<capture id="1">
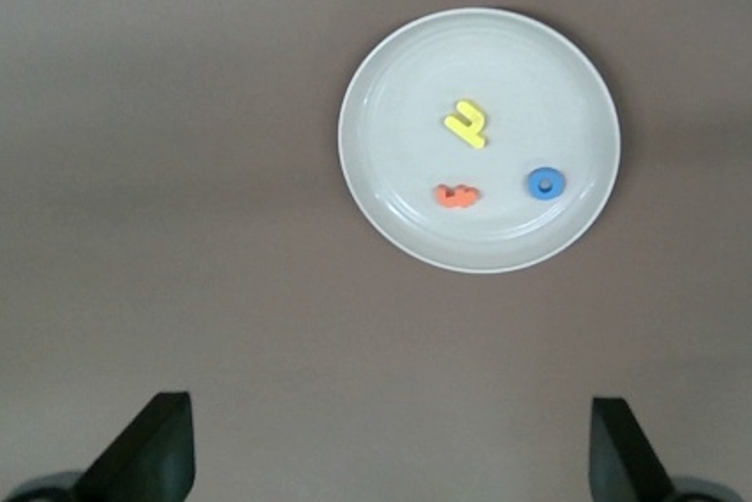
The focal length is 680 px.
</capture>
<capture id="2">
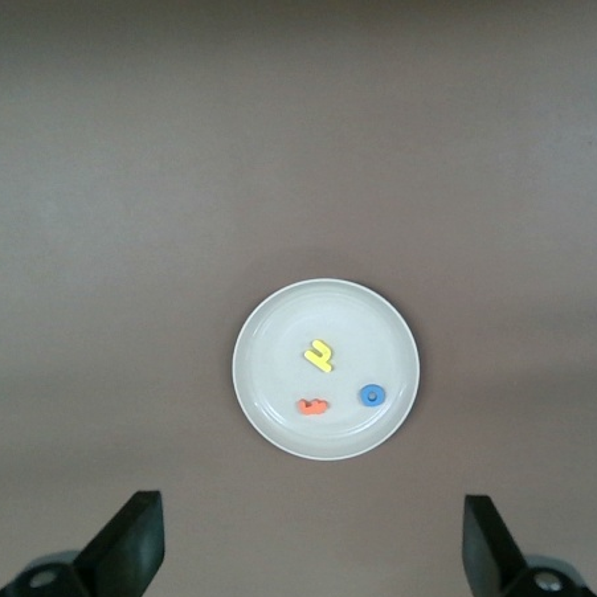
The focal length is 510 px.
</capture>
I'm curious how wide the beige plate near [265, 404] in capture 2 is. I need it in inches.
8
